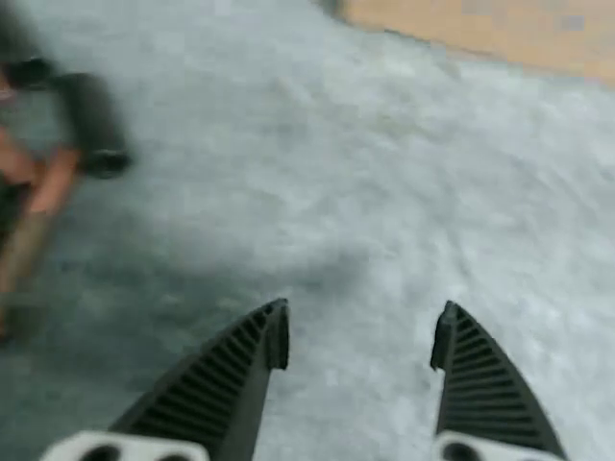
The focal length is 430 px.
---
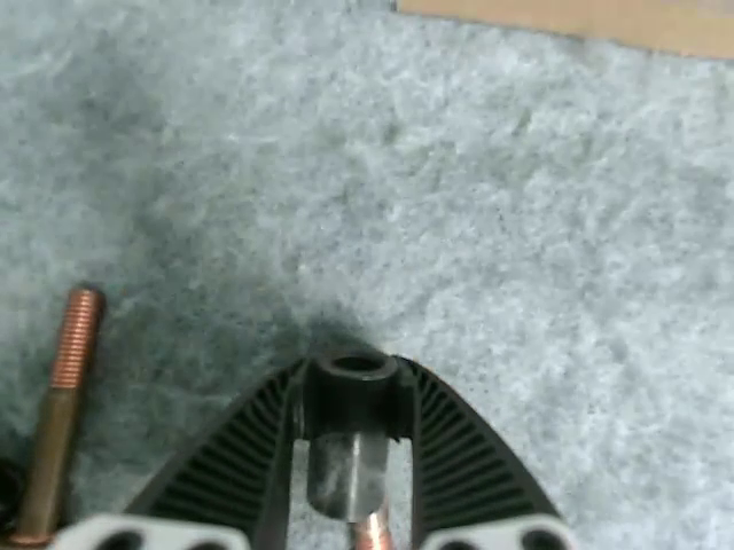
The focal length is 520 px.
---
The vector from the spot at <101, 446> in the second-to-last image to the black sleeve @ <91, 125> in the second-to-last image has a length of 119 mm.
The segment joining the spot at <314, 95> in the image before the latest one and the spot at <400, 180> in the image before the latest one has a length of 49 mm.
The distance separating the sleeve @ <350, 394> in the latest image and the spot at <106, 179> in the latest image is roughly 100 mm.
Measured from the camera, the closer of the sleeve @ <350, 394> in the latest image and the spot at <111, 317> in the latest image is the sleeve @ <350, 394> in the latest image.
